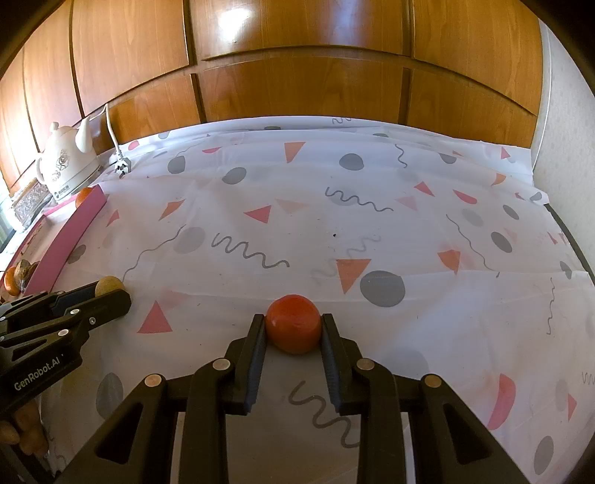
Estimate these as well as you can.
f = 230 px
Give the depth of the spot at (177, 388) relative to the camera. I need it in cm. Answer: 6.6 centimeters
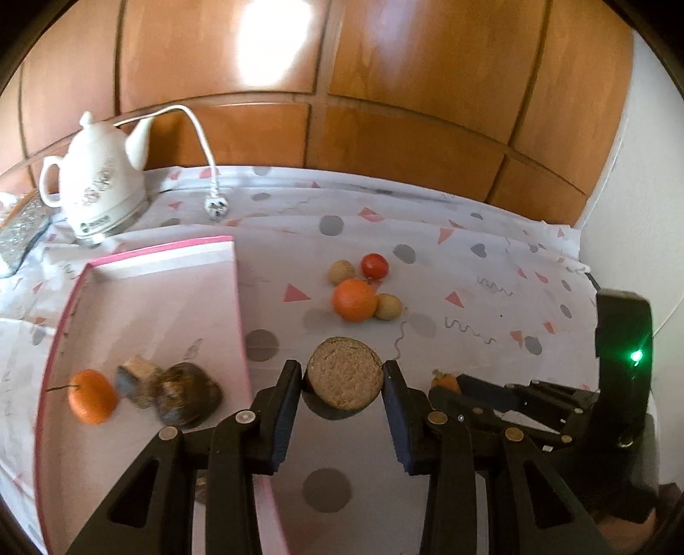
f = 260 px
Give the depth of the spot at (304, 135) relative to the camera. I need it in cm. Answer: 37.3 centimeters
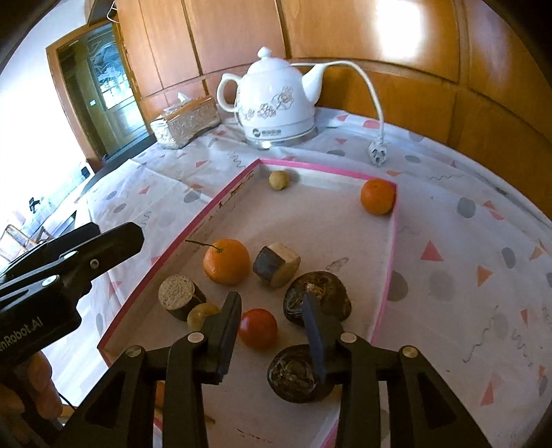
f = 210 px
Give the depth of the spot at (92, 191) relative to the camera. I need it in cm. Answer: 44.6 centimeters
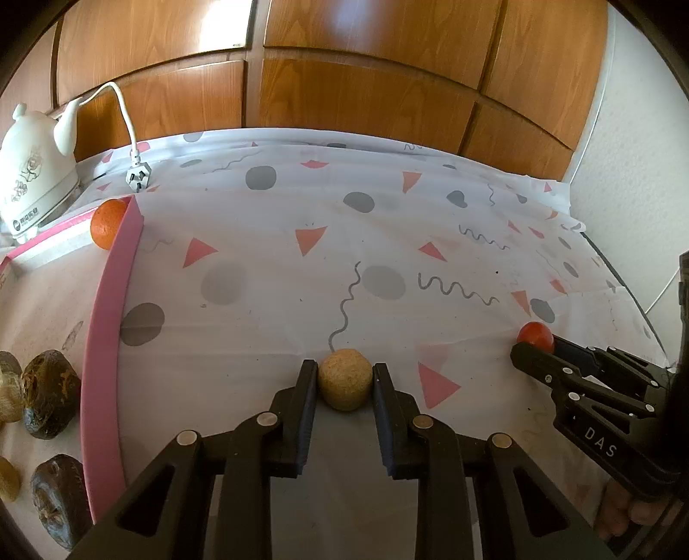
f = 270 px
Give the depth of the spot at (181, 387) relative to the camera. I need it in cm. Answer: 10.0 centimeters
